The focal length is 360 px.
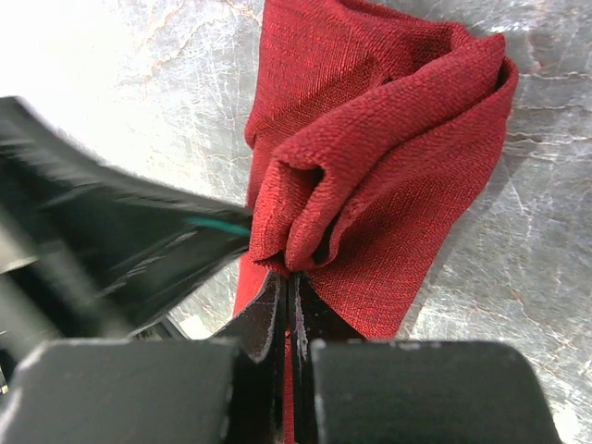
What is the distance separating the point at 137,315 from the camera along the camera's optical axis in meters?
0.155

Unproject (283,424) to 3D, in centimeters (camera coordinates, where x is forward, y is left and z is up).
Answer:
(7.4, 0.2, -4.2)

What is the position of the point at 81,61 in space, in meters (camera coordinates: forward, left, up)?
(0.359, 0.213, 0.162)

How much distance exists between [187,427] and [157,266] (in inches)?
5.33

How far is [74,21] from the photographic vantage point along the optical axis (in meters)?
0.342

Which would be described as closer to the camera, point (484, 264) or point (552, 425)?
point (552, 425)

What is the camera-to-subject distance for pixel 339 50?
0.136 m

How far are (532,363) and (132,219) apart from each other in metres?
0.158

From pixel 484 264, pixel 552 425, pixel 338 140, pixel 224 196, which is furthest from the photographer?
pixel 224 196

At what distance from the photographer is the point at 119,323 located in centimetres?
14.9

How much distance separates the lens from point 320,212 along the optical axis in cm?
11.5

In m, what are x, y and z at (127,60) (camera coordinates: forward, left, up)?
(0.284, 0.133, 0.129)

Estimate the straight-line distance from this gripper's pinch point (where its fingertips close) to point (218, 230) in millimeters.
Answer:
39

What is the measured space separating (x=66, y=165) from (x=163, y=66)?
139mm

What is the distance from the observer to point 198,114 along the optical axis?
9.16 inches

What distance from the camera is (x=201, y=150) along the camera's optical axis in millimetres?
243

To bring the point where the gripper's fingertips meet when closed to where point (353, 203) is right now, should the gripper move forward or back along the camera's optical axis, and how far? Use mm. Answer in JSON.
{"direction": "back", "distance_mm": 33}

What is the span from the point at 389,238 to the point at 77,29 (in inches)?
14.69

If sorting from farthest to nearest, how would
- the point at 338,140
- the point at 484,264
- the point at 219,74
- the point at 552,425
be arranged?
the point at 219,74, the point at 484,264, the point at 338,140, the point at 552,425

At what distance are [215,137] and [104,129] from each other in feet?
0.676

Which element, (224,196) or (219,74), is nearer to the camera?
(219,74)

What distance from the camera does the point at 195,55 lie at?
0.711 feet

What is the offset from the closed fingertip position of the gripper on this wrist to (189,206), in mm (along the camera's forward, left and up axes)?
(7, 43, 28)

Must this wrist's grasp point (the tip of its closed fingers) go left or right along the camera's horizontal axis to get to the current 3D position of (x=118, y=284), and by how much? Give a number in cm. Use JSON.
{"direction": "left", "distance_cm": 7.1}

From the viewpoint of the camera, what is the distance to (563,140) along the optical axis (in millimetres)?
101

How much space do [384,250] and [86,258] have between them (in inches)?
4.60

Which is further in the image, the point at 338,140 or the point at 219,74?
the point at 219,74
